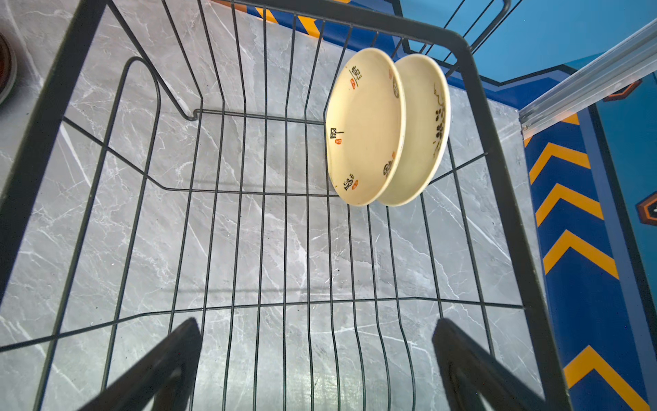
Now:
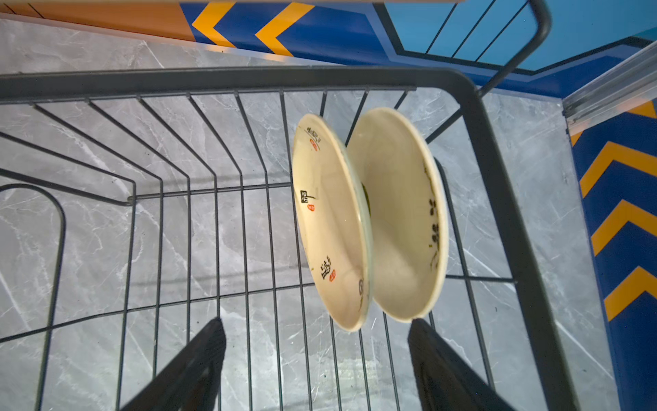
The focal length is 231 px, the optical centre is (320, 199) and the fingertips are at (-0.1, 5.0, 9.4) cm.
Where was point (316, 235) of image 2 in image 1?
[341, 161]
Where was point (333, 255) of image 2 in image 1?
[356, 170]
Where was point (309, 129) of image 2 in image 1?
[353, 69]
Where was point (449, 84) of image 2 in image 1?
[452, 43]
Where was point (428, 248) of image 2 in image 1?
[432, 144]
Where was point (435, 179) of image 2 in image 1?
[446, 95]
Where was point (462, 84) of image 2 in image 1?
[460, 44]
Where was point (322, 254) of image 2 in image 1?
[345, 174]
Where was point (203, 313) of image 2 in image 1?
[245, 210]
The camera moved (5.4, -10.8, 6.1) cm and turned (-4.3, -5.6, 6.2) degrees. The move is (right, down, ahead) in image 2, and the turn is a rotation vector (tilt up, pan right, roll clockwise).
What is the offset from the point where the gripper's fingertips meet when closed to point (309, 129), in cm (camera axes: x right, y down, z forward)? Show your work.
Match in image 1: (353, 69)
Lens distortion: small, but non-square pixels can throw off triangulation
Depth: about 18.0 cm
Right of the camera: about -0.9 cm
Down from the camera: about -5.1 cm
Offset = (right, down, depth) - fingertips = (-0.9, -5.1, 18.0) - (-0.1, 5.0, 9.4) = (-0.8, -10.1, 8.6) cm
If I closed now, would that point be between the fingertips? no
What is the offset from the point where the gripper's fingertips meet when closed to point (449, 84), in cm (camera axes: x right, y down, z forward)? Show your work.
Match in image 1: (452, 43)
Lens distortion: small, but non-square pixels can throw off triangulation
Depth: about 14.0 cm
Right of the camera: about 7.8 cm
Down from the camera: about -6.6 cm
Offset = (right, down, depth) - fingertips = (7.8, -6.6, 14.0) - (-0.1, 5.0, 9.4) = (7.9, -11.6, 4.6) cm
If I closed now, would that point be between the fingertips? no
